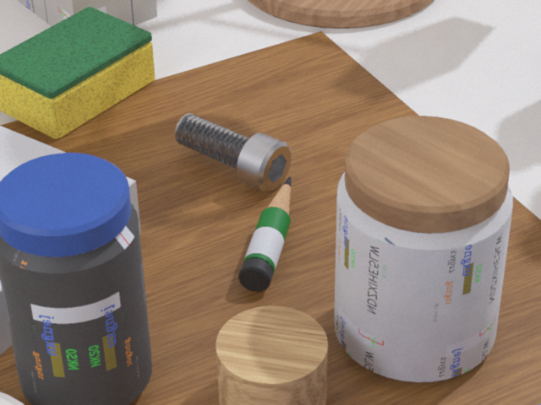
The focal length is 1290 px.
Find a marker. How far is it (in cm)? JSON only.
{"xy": [267, 242], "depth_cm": 67.5}
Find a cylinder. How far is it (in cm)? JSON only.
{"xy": [272, 359], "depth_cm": 58.2}
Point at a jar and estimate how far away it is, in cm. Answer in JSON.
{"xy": [73, 282], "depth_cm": 54.2}
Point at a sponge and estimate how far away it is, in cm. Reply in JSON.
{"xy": [74, 71], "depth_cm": 77.6}
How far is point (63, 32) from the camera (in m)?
0.813
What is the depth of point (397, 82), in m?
0.830
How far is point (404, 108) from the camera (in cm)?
80.5
